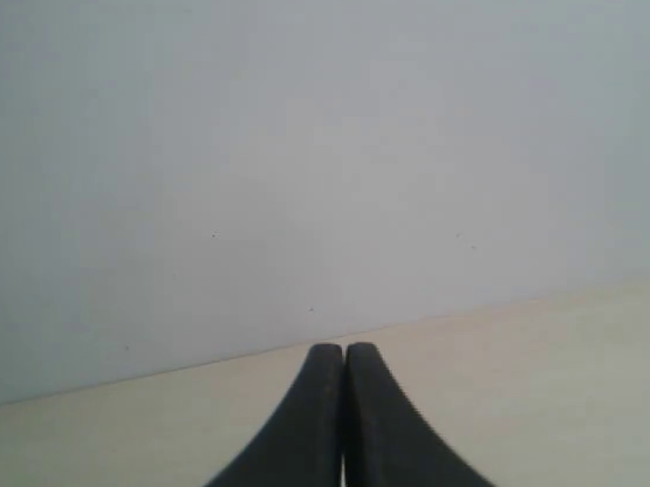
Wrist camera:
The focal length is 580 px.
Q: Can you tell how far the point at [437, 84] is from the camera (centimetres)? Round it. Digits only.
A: 58
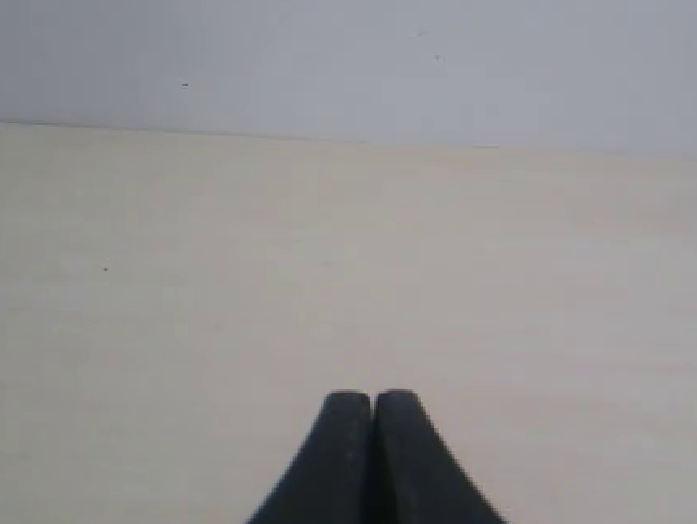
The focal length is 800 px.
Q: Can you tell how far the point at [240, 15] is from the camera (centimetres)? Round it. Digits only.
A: 61
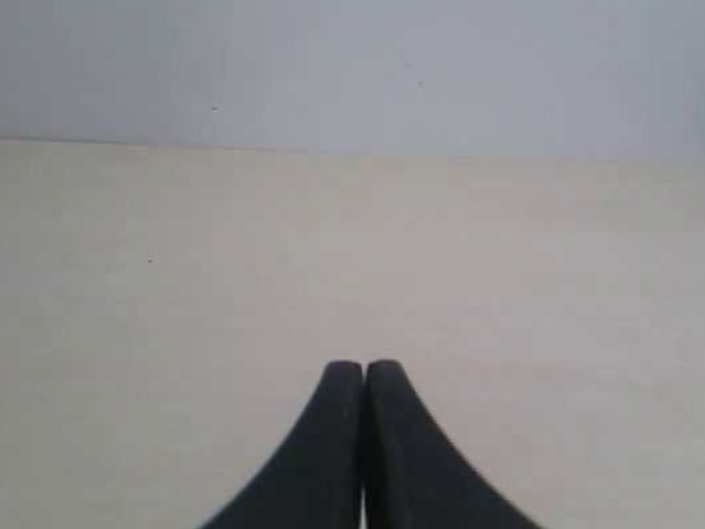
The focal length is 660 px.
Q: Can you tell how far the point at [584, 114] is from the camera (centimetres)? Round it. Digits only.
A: 65
